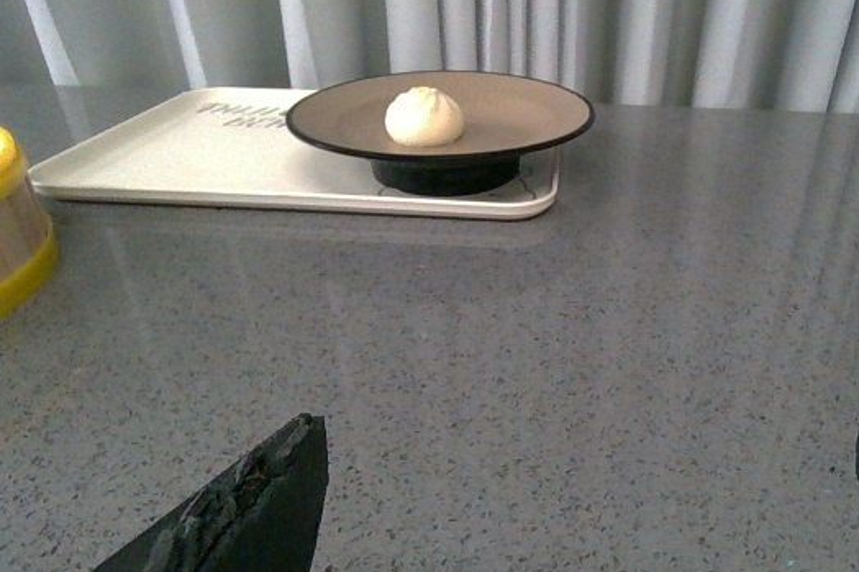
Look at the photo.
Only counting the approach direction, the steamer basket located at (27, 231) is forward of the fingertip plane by 0.248 meters.
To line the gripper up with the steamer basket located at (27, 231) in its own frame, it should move 0.284 meters to the left and 0.083 meters down.
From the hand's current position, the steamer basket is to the left.
